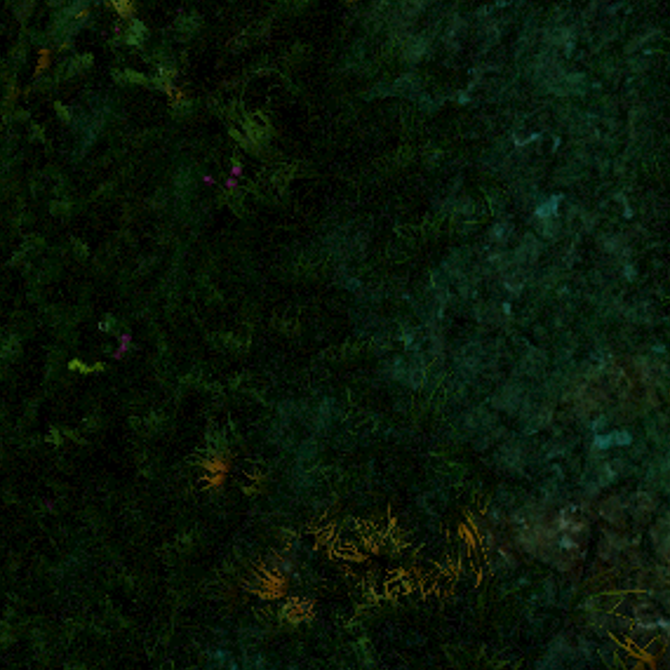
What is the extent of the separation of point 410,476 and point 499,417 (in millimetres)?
439

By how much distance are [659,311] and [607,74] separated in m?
0.96

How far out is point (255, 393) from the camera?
3.52 meters

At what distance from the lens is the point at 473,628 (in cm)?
293

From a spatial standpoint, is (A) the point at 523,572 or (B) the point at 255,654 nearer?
(A) the point at 523,572

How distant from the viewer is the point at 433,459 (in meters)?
3.16

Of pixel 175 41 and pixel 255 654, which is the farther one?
pixel 175 41

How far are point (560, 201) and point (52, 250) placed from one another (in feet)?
10.7

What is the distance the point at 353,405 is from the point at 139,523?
4.22 ft

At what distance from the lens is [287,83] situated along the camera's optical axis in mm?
3718

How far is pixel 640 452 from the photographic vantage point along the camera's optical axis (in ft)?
9.28

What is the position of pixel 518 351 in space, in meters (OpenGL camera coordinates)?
(0.70, -0.08, -3.10)

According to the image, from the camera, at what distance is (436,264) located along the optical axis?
3354 millimetres

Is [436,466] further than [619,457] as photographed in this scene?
Yes

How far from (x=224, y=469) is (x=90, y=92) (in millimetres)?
3120

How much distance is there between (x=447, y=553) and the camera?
10.00ft

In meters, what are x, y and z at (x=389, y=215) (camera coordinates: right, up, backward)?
(0.22, 0.53, -3.53)

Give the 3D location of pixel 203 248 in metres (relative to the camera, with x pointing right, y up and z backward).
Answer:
(-0.74, 0.47, -4.12)

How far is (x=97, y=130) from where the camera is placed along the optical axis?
507cm

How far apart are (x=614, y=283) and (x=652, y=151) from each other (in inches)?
19.6

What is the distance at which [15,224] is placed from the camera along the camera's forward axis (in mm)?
5274

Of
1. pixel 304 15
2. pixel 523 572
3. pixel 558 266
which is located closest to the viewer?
pixel 523 572

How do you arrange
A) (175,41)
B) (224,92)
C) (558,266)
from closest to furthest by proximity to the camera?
(558,266) < (224,92) < (175,41)
